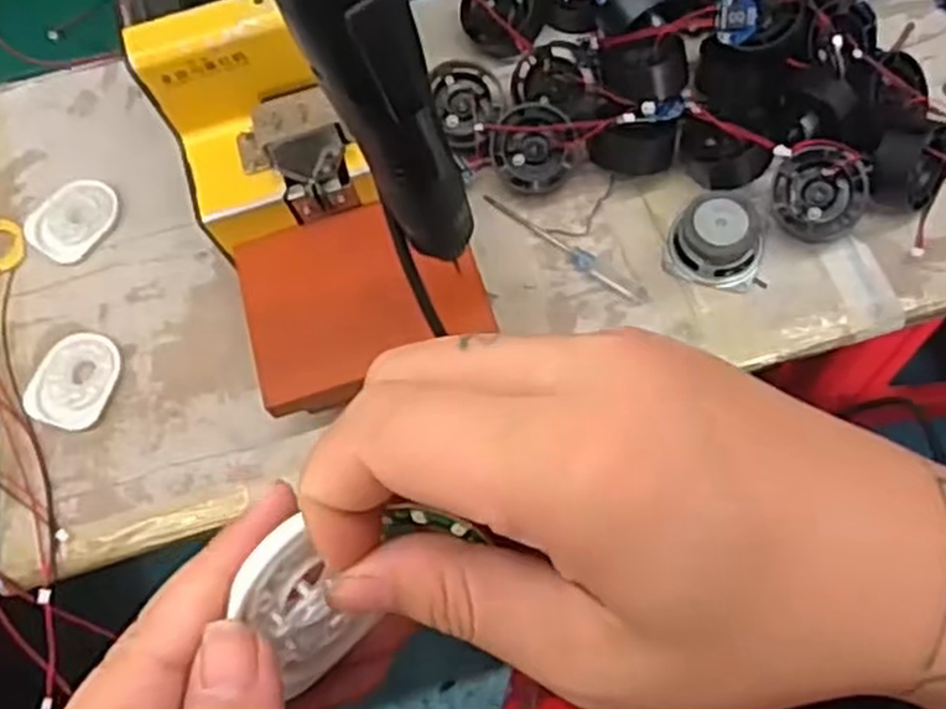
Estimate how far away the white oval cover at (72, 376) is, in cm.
53.3
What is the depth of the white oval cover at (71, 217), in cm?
57.4
